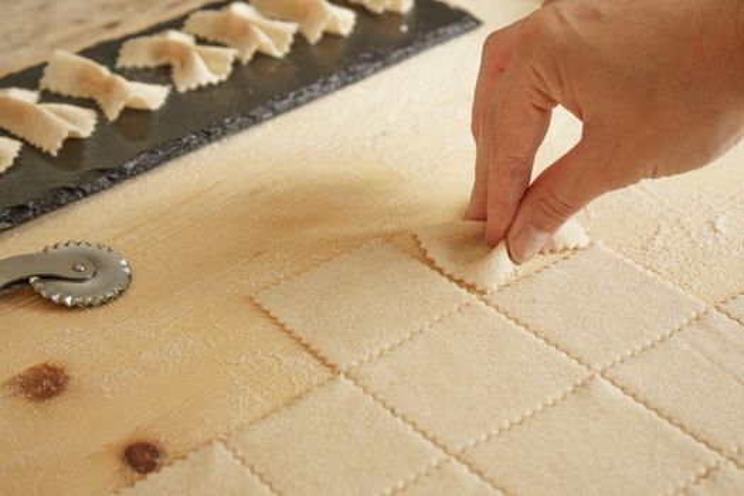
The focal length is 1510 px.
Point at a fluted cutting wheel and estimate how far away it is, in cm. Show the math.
Pixel: (91, 286)
Edges: (33, 286), (129, 268)
Size in the image = sqrt((129 - 33)^2 + (286 - 268)^2) = 98 px
Physical size ≈ 3.7 cm
Depth = focal length * physical size / size in the image = 1510 * 3.7 / 98 = 57.0 cm
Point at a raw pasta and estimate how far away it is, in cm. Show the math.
Pixel: (482, 257)
Edges: (427, 254), (588, 243)
Size in the image = sqrt((588 - 427)^2 + (254 - 243)^2) = 161 px
Physical size ≈ 6.2 cm
Depth = focal length * physical size / size in the image = 1510 * 6.2 / 161 = 58.1 cm
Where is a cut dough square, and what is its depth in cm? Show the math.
Pixel: (469, 374)
Edges: (362, 383), (580, 366)
Size in the image = sqrt((580 - 362)^2 + (383 - 366)^2) = 219 px
Physical size ≈ 7.7 cm
Depth = focal length * physical size / size in the image = 1510 * 7.7 / 219 = 53.1 cm
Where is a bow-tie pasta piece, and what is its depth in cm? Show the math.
Pixel: (99, 85)
Edges: (44, 68), (162, 104)
Size in the image = sqrt((162 - 44)^2 + (104 - 68)^2) = 123 px
Physical size ≈ 5.4 cm
Depth = focal length * physical size / size in the image = 1510 * 5.4 / 123 = 66.3 cm
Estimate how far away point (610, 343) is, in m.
0.55
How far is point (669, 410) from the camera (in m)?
0.53
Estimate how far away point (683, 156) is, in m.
0.52
